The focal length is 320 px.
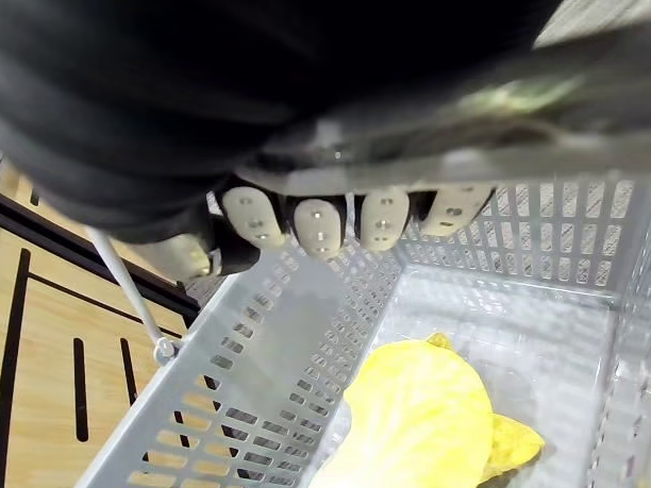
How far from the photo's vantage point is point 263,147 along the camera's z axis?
0.218 ft

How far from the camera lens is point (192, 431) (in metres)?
0.192

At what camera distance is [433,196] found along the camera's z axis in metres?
0.083

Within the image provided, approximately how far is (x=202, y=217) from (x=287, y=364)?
0.649ft

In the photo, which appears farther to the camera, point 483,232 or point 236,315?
point 483,232

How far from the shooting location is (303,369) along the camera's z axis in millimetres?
264

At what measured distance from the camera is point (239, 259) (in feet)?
0.337

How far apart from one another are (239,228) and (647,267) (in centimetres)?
21.3

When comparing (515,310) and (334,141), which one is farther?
(515,310)

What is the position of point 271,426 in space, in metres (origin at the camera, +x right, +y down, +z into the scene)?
(-0.042, 0.143, 0.244)

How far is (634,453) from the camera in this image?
145 mm

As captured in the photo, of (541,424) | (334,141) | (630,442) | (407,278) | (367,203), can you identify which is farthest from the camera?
(407,278)

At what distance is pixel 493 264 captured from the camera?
29.2cm

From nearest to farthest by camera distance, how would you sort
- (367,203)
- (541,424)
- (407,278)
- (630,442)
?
(367,203), (630,442), (541,424), (407,278)

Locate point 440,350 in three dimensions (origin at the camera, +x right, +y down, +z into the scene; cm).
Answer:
(9.5, 8.8, 26.3)

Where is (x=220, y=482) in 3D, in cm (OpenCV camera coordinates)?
(-7.2, 16.3, 21.0)

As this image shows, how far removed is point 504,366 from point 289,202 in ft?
0.838

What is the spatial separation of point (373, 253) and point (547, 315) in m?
0.152

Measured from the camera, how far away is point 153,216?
0.232 ft

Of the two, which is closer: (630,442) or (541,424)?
(630,442)

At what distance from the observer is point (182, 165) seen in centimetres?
6.2

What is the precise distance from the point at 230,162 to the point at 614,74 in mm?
59
